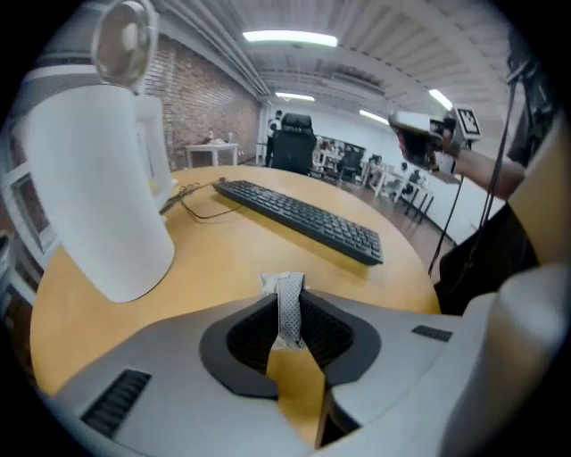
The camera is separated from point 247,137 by 3.82 m.
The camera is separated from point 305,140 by 1.35 m.
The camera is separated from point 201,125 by 1.74 m.
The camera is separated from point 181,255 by 0.17 m.
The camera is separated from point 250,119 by 3.62 m.
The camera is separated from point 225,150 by 2.74 m.
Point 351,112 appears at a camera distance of 3.77 m.
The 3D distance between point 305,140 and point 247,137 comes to 3.47 m.
